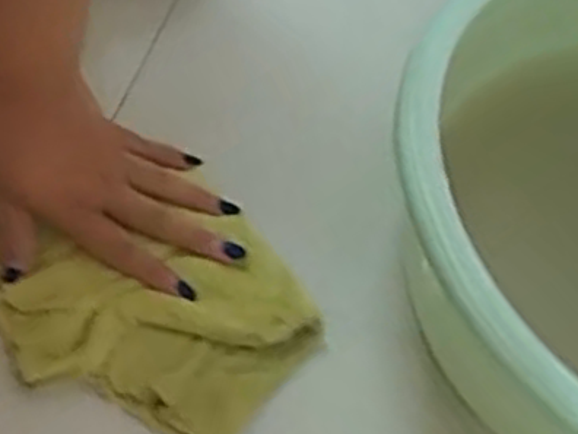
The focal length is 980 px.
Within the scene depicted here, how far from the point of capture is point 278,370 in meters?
0.509

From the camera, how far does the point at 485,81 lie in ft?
3.005

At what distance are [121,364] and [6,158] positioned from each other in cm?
11.9

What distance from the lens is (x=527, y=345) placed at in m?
0.428

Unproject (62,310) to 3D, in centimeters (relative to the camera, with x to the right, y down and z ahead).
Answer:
(-11.5, 4.7, 48.6)

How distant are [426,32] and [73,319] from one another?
0.237 m

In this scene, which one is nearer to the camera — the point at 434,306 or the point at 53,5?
the point at 53,5

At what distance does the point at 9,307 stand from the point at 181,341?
0.090 metres

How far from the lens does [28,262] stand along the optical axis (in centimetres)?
49.6

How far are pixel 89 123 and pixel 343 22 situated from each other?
19.3cm

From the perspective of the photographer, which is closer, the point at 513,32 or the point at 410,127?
the point at 410,127

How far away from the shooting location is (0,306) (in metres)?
0.488

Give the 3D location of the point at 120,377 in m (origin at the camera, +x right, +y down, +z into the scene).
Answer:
(-0.084, 0.080, 0.482)

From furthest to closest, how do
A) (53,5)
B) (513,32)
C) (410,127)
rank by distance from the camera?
(513,32), (410,127), (53,5)

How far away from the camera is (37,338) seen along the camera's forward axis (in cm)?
48.1

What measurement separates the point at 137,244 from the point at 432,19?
195 mm

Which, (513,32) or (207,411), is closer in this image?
(207,411)

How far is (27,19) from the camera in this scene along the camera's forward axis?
1.469ft

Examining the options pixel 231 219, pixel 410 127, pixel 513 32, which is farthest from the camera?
pixel 513 32

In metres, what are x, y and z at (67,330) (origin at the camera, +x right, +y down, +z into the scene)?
(-0.112, 0.057, 0.484)

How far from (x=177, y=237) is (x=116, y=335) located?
68 mm

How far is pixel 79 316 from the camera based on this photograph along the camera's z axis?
0.487 meters

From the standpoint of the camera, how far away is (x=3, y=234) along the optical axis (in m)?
0.503
